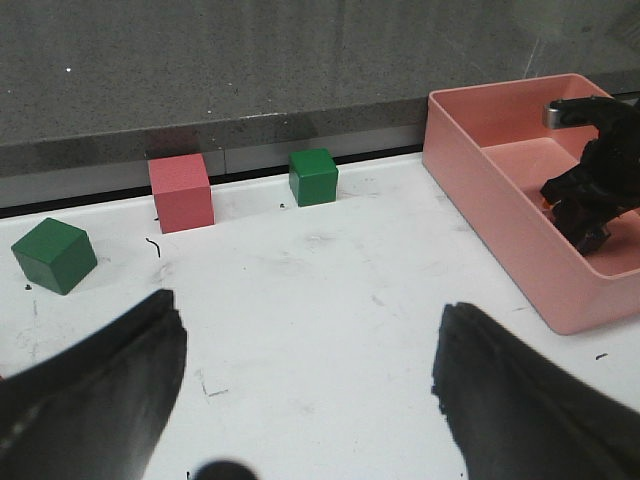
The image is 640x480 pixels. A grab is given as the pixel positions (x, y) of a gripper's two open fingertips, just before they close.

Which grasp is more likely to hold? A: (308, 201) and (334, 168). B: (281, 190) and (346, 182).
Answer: B

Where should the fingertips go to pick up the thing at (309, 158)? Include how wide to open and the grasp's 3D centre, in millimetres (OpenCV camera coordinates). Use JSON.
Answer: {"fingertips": [[276, 184], [345, 177]], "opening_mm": 86, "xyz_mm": [-11, -46, 604]}

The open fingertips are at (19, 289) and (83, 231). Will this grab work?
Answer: Yes

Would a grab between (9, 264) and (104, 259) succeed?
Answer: Yes

